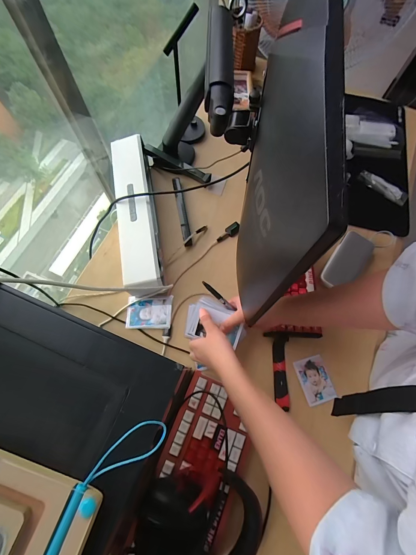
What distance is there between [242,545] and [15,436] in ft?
1.507

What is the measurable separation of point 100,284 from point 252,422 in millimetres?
437

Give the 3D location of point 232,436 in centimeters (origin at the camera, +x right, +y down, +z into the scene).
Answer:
(4.6, 29.5, 47.4)

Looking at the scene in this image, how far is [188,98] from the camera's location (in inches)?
24.10

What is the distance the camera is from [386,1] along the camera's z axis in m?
0.661

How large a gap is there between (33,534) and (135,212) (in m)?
0.510

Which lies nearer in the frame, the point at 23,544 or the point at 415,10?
the point at 23,544

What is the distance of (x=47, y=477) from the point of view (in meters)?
0.164

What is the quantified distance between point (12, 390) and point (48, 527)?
8.8cm

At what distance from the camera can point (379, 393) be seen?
1.138ft

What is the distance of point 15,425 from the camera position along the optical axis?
0.179 meters

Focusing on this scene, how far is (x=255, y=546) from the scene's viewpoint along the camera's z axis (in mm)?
426

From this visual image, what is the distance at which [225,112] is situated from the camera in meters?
0.375

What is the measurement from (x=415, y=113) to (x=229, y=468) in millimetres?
1117

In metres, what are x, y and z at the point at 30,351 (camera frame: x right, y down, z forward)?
(-0.135, 0.056, 0.193)

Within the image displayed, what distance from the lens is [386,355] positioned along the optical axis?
1.725 ft

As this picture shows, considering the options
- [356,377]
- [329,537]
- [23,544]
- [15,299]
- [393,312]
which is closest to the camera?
[23,544]

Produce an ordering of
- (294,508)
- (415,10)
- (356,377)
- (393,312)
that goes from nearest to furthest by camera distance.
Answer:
1. (294,508)
2. (393,312)
3. (356,377)
4. (415,10)

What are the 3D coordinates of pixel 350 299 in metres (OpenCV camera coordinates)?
(0.227, 0.036, 0.406)

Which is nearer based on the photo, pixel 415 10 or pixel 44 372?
pixel 44 372

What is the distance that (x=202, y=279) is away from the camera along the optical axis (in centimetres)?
59.1

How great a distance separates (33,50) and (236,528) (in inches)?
37.15

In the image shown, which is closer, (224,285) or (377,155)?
(224,285)
